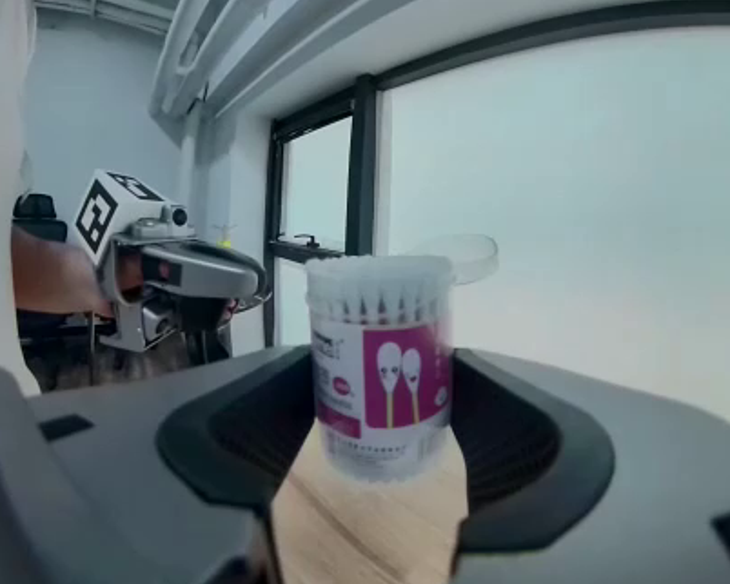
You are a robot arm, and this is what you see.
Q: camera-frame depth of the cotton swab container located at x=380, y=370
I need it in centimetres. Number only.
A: 8.3
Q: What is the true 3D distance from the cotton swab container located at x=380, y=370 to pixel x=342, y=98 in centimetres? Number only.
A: 148.5
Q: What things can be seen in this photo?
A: A tub of cotton swabs with an open lid, gripper jaws, another handheld device with black-and-white markers, a person's arm, a chair, windows and pipes.
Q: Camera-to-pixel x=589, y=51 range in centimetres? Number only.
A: 47.3
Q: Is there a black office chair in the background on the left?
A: Yes, there is.
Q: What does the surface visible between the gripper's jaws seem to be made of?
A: Light wood
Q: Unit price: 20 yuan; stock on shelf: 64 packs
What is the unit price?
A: The unit price is 20 yuan.
